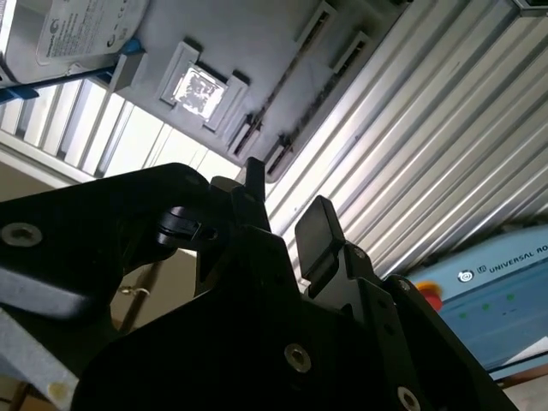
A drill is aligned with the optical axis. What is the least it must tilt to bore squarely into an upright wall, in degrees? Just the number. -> 60
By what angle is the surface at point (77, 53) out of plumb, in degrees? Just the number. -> 4
